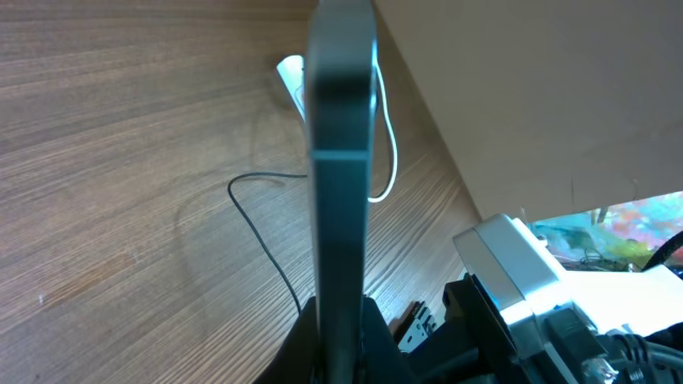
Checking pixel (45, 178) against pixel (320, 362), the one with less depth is pixel (320, 362).
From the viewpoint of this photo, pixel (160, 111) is 18 inches away.
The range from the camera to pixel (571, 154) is 30 inches.
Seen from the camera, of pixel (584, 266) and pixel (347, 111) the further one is pixel (584, 266).
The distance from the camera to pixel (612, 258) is 83 inches.
